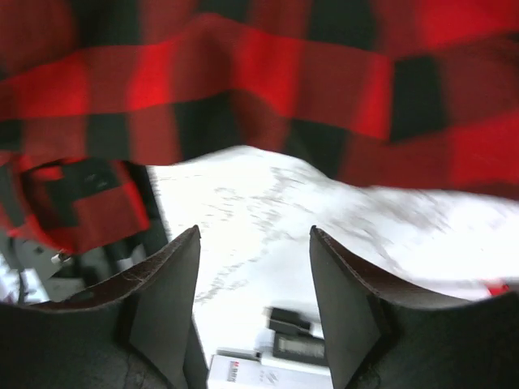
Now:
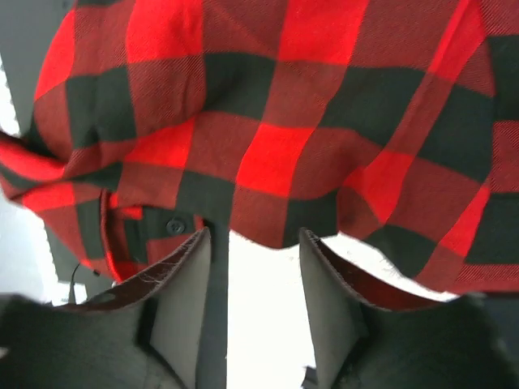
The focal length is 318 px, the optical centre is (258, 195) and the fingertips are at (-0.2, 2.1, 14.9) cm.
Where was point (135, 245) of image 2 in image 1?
[62, 208]
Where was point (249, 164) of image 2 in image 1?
[139, 93]
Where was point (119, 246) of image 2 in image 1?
[46, 213]
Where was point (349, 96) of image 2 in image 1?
out of view
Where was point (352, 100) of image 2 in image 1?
out of view
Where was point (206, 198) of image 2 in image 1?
[111, 138]
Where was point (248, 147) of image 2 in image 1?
[135, 75]
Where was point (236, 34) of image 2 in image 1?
out of view
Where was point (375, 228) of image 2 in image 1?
[282, 130]
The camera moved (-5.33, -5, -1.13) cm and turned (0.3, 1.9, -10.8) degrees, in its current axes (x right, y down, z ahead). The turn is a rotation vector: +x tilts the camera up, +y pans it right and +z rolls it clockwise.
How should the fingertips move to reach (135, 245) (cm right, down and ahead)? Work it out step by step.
In image 1: (62, 208)
Lens distortion: small
Corrected for the turn = (62, 208) rotated by (-0.3, -1.9, 10.8) degrees = (48, 171)
Shift in x = 48 - 135 = -87 px
Pixels from centre = 48 - 258 = -210 px
Depth = (focal length * move right - pixels from centre * move ahead) / shift = (318 * (-5.33) - (-210) * (-1.13)) / (-87) = (-1694.94 - 237.3) / (-87) = -1932.24 / (-87) = 22.2 cm
Right of the camera = (x - centre x) * depth / focal length = (135 - 258) * 22.2 / 318 = -8.6 cm
Down from the camera = (y - centre y) * depth / focal length = (245 - 195) * 22.2 / 318 = 3.5 cm
From the fingertips = (right, down, depth) - fingertips = (-8.6, 3.5, 22.2) - (-0.2, 2.1, 14.9) = (-8.4, 1.4, 7.3) cm
Between the fingers? no
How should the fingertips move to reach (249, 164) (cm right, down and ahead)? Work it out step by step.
In image 1: (139, 93)
Lens distortion: small
Corrected for the turn = (139, 93) rotated by (-0.3, -1.9, 10.8) degrees = (149, 72)
Shift in x = 149 - 249 = -100 px
Pixels from centre = 149 - 258 = -109 px
Depth = (focal length * move right - pixels from centre * move ahead) / shift = (318 * (-5.33) - (-109) * (-1.13)) / (-100) = (-1694.94 - 123.17) / (-100) = -1818.11 / (-100) = 18.2 cm
Right of the camera = (x - centre x) * depth / focal length = (249 - 258) * 18.2 / 318 = -0.5 cm
Down from the camera = (y - centre y) * depth / focal length = (164 - 195) * 18.2 / 318 = -1.8 cm
From the fingertips = (right, down, depth) - fingertips = (-0.5, -1.8, 18.2) - (-0.2, 2.1, 14.9) = (-0.3, -3.9, 3.3) cm
Between the fingers? no
